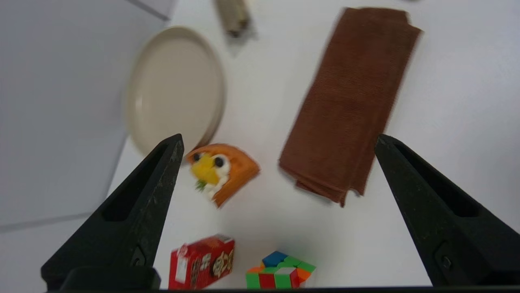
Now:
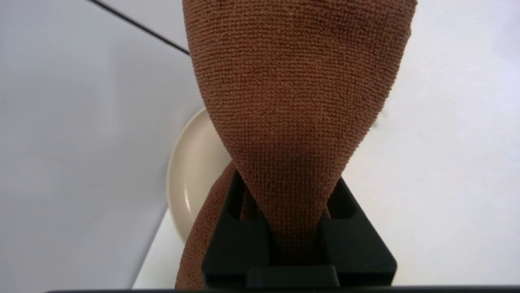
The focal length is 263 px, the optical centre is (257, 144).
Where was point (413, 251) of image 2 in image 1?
[281, 128]
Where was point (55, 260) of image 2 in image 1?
[44, 153]
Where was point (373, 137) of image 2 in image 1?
[259, 49]
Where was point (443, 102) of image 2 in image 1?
[301, 14]
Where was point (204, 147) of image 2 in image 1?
[155, 76]
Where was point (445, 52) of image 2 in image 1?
out of view
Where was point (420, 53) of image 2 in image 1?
out of view
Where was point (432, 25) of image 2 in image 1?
out of view
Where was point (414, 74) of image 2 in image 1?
out of view
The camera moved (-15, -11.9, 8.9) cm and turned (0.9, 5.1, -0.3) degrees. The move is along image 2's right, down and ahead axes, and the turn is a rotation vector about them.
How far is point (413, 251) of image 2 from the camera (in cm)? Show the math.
Same point in image 1: (281, 128)
Lens distortion: small
Without the rotation = (281, 128) rotated by (-0.9, -5.1, 0.3) degrees = (258, 132)
Disparity in x = 258 - 413 = -155 px
Pixels from centre = 258 - 257 = 1 px
Depth = (focal length × move right - pixels from centre × move ahead) / disparity = (263 × (-15) - 1 × 8.9) / (-155) = (-3945 - 8.9) / (-155) = -3953.9 / (-155) = 25.5 cm
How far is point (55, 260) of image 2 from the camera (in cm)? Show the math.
Same point in image 1: (44, 153)
Lens distortion: small
Without the rotation = (44, 153) rotated by (-0.9, -5.1, 0.3) degrees = (2, 157)
Disparity in y = 157 - 260 = -103 px
Pixels from centre = 157 - 144 = 13 px
Depth = (focal length × move down - pixels from centre × move ahead) / disparity = (263 × (-11.9) - 13 × 8.9) / (-103) = (-3129.7 - 115.7) / (-103) = -3245.4 / (-103) = 31.5 cm
